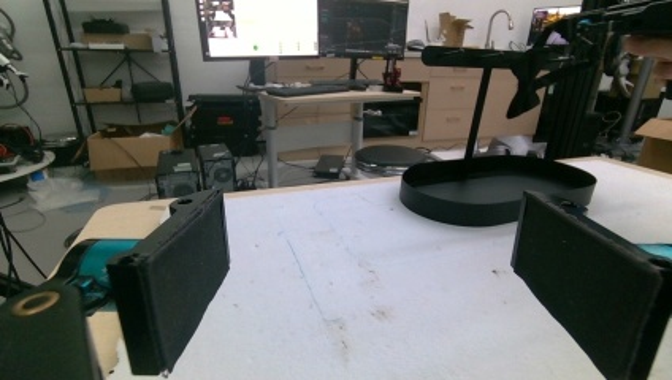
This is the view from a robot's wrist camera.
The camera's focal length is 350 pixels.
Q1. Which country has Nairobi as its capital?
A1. Kenya

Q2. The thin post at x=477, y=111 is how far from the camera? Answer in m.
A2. 0.52m

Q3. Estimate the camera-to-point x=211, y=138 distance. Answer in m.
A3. 2.71m

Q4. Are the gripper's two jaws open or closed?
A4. Open

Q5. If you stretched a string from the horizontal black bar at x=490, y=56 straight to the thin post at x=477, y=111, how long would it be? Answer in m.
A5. 0.09m

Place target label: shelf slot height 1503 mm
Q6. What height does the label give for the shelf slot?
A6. The label gives a height of 1503 mm.

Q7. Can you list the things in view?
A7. There are two gripper jaws, a white tabletop, a black stand with an oval tray base, monitors, a desk, shelves, cardboard boxes, drawers and a faucet.

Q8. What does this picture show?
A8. A robot gripper with two dark flat jaws is held over a white tabletop in a cluttered workshop, with a black stand on the table and desks and shelves behind.

